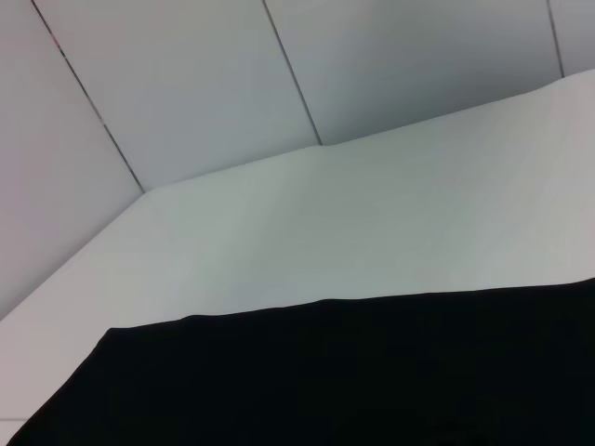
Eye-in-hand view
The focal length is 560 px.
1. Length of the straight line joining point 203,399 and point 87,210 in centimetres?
63.8
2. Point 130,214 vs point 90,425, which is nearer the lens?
point 90,425
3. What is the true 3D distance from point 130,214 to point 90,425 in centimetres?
59.0
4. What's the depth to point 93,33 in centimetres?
95.4
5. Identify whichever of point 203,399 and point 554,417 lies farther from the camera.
point 203,399
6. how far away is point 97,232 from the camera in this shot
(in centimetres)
103.1
